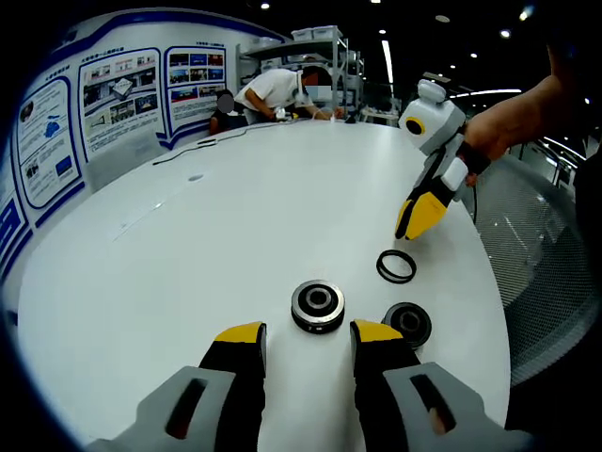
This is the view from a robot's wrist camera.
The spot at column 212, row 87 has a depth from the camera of 182.6 cm.
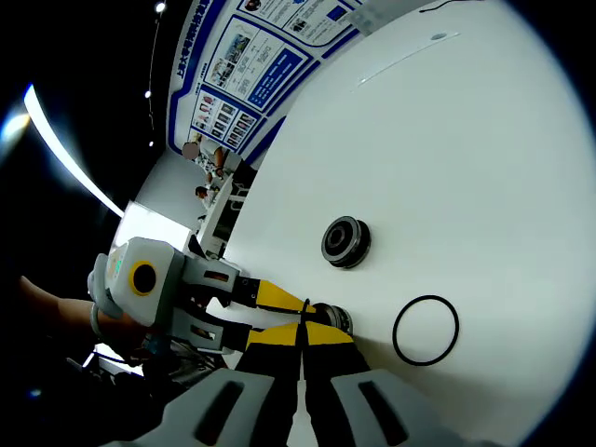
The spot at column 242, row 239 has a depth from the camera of 46.6 cm.
